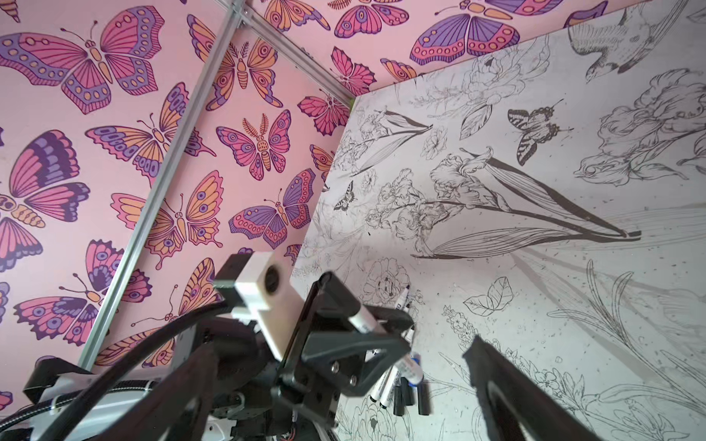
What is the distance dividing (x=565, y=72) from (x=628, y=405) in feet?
1.222

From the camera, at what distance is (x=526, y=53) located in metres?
0.420

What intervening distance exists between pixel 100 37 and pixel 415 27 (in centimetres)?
65.3

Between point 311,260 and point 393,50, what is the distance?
0.525m

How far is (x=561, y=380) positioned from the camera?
28.4 centimetres

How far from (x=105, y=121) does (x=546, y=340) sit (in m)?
0.858

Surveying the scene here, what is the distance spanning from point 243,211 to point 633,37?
2.611ft

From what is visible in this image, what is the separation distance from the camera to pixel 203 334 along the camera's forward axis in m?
0.235

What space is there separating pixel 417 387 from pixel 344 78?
75.1 centimetres

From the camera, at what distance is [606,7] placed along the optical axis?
35.9cm

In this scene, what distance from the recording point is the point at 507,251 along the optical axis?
0.357 m

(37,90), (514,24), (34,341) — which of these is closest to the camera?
(514,24)

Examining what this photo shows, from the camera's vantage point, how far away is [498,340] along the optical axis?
33.5 cm

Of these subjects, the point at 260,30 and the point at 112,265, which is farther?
the point at 260,30

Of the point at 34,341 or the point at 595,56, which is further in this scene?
the point at 34,341

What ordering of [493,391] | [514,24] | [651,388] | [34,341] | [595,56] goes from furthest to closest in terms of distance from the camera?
[34,341]
[514,24]
[595,56]
[651,388]
[493,391]

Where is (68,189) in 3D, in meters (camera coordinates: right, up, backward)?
(-0.609, 0.062, -0.527)

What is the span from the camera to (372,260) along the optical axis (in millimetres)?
540

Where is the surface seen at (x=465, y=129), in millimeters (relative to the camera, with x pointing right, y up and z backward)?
(198, 152, -464)

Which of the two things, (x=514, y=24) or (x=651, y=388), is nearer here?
(x=651, y=388)

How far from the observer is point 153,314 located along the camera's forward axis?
65.5 cm

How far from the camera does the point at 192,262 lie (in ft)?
2.243

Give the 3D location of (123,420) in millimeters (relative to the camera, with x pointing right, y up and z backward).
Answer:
(-56, -45, -62)
